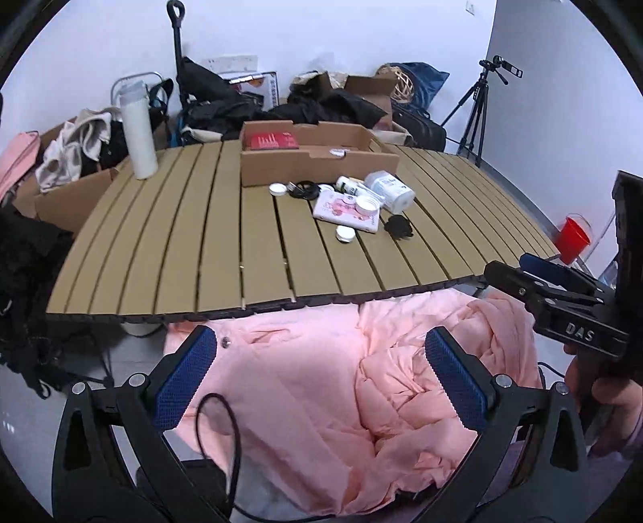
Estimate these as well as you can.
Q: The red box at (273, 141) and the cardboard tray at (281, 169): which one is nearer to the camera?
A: The cardboard tray
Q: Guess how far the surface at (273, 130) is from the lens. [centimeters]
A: 51.6 cm
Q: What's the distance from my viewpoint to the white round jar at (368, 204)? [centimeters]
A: 38.6 cm
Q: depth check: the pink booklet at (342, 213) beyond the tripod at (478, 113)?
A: No
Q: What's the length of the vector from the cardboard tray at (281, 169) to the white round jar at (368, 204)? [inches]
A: 6.3 in
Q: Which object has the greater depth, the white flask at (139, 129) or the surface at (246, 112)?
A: The surface at (246, 112)
